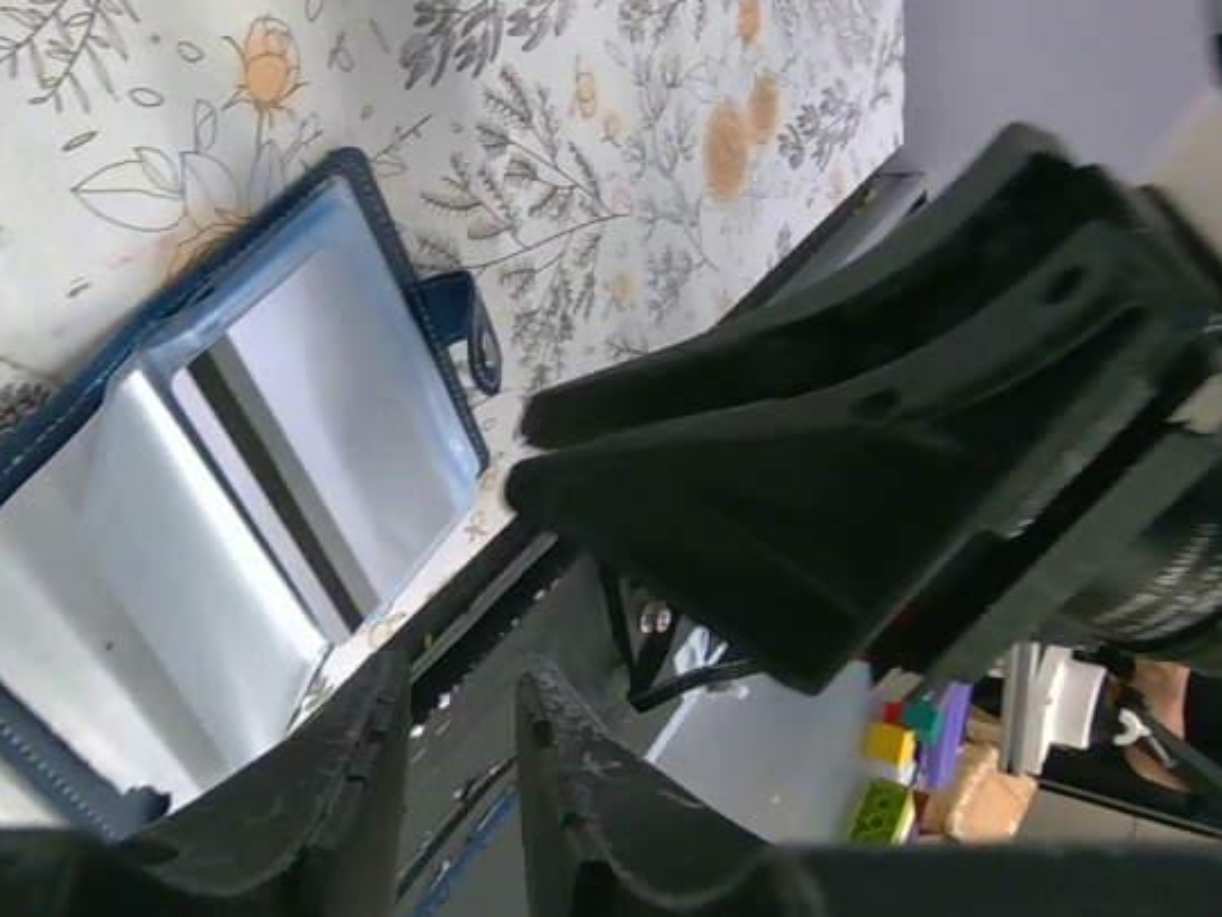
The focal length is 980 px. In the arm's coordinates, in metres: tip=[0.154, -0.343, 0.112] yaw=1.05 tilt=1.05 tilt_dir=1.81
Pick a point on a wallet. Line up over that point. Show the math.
Wallet: pixel (118, 592)
Spot straight below the gripper: (141, 584)
Error right in the image ≈ -0.005 m
Error up in the image ≈ -0.001 m
Image right, in the arm's axes = (cos(yaw), sin(yaw)) = (cos(1.05), sin(1.05)) = (0.498, 0.867)
Image up, in the arm's axes = (-sin(yaw), cos(yaw)) = (-0.867, 0.498)
Move = error right × image right + error up × image up = -0.005 × (0.498, 0.867) + (-0.001) × (-0.867, 0.498) = (-0.002, -0.005) m
Target = tip + move = (0.154, -0.343) + (-0.002, -0.005) = (0.152, -0.348) m
Distance to move = √((-0.002)² + (-0.005)²) = 0.005 m
Lined up before moving (within 0.02 m)? 0.005 < 0.02, so yes
